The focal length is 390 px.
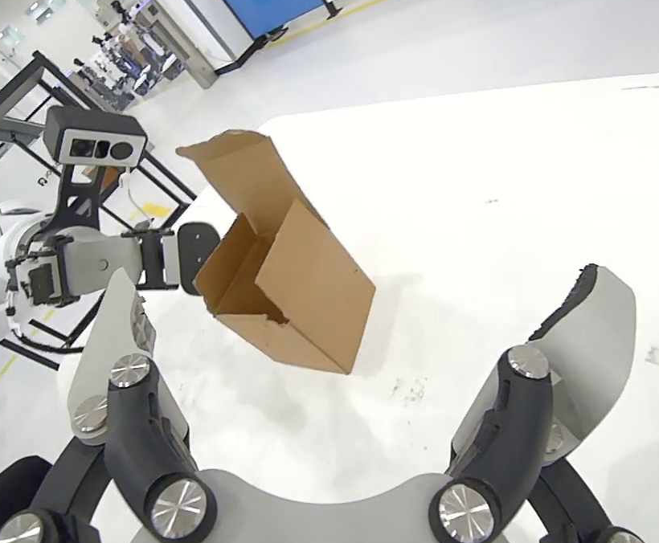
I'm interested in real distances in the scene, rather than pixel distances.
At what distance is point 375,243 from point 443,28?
196.4cm

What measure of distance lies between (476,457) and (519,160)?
312 millimetres

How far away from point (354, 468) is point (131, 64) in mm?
4646

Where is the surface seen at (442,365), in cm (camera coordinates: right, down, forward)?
(7.4, 6.2, 26.1)

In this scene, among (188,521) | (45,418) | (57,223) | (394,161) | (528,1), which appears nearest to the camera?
(188,521)

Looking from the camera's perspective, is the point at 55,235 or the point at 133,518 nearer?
the point at 55,235

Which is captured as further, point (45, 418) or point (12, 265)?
point (45, 418)

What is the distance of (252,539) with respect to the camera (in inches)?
2.33

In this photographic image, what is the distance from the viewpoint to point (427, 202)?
14.07 inches

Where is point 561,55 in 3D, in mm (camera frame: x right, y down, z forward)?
(790, -741, 1202)

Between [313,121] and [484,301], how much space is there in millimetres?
480

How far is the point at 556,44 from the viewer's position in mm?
1244

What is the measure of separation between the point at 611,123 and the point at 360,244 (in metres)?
0.238

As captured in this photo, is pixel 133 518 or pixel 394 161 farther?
pixel 394 161

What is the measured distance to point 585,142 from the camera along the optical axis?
0.930ft

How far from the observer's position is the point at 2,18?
11.985ft

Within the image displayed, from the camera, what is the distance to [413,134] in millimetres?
436

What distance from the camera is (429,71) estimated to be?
165.3cm

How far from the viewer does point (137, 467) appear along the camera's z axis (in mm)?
69

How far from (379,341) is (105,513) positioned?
31.2cm

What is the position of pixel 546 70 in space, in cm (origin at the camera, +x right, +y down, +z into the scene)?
(73.4, -68.9, 121.0)

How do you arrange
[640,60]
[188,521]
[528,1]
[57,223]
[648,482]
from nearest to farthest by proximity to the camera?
[188,521], [648,482], [57,223], [640,60], [528,1]

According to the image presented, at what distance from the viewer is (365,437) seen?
26.7 centimetres
